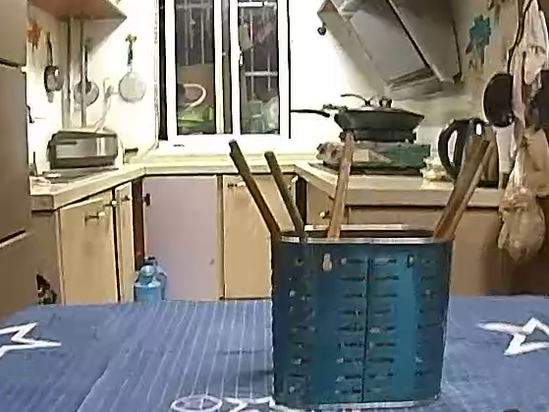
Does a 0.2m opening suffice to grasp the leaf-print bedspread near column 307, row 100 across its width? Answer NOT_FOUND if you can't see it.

NOT_FOUND

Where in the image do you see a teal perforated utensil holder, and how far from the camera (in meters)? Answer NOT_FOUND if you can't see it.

column 360, row 319, 0.47m

